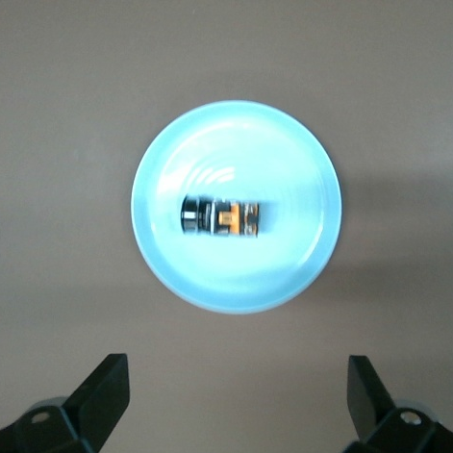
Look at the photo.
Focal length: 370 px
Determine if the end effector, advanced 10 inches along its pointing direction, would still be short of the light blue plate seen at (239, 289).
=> nope
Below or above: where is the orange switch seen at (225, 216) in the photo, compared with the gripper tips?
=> above
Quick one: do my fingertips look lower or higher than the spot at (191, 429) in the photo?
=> higher
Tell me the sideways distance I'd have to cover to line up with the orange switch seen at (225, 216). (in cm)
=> left 2
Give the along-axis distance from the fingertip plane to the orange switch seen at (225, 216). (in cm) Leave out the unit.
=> 15
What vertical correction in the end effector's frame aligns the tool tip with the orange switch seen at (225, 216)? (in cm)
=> up 6
